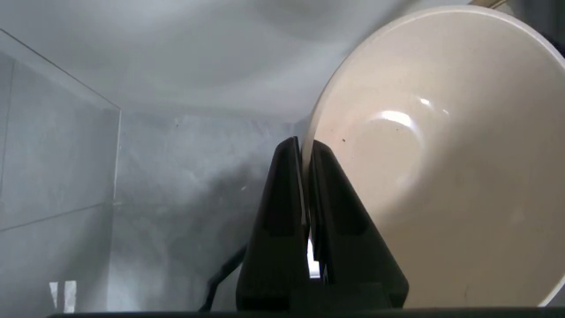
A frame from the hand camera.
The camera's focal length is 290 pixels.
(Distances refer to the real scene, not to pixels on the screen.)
Query: How much distance lies between the point at (x=478, y=147) and the point at (x=213, y=239), point to point? Answer in a sentence.
Result: Measured in 3D, the distance from the point at (x=478, y=147) to the point at (x=213, y=239) is 700 millimeters.
Query: Of the point at (x=213, y=239) and the point at (x=453, y=268), which sits deeper in the scene? Answer in a sentence.
Result: Of the point at (x=213, y=239) and the point at (x=453, y=268), the one sitting further away is the point at (x=213, y=239).
Query: What's the straight distance from the point at (x=111, y=211) over to the point at (x=529, y=42)? Answer in a sentence.
Result: In the real scene, the point at (x=111, y=211) and the point at (x=529, y=42) are separated by 789 millimeters, point to point.
Query: The point at (x=529, y=42) and the point at (x=425, y=234): which of them is farther from the lens? Answer in a sentence.
Result: As for the point at (x=529, y=42) and the point at (x=425, y=234), the farther away is the point at (x=425, y=234).
Query: Depth reading at the point at (x=478, y=147)? Answer in a sentence.
Result: Measured from the camera, the point at (x=478, y=147) is 172 millimeters away.
